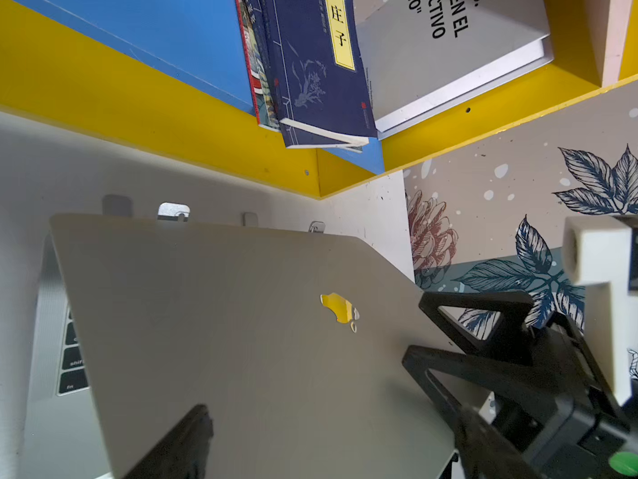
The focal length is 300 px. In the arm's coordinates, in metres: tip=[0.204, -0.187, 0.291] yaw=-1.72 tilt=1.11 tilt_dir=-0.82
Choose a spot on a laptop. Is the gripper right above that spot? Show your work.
Laptop: at (275, 323)
Spot straight below the gripper: (239, 403)
Offset right in the image ≈ 0.038 m
Offset up in the image ≈ 0.035 m
Image right, in the arm's axes = (cos(yaw), sin(yaw)) = (cos(-1.72), sin(-1.72)) = (-0.149, -0.989)
Image up, in the arm's axes = (-sin(yaw), cos(yaw)) = (0.989, -0.149)
Move = offset right × image right + offset up × image up = 0.038 × (-0.149, -0.989) + 0.035 × (0.989, -0.149) = (0.029, -0.043) m
Goal = tip + move = (0.204, -0.187) + (0.029, -0.043) = (0.233, -0.230) m
Length of the move = √(0.029² + (-0.043)²) = 0.052 m
Lined up (within 0.02 m)? 0.052 ≥ 0.02, so no
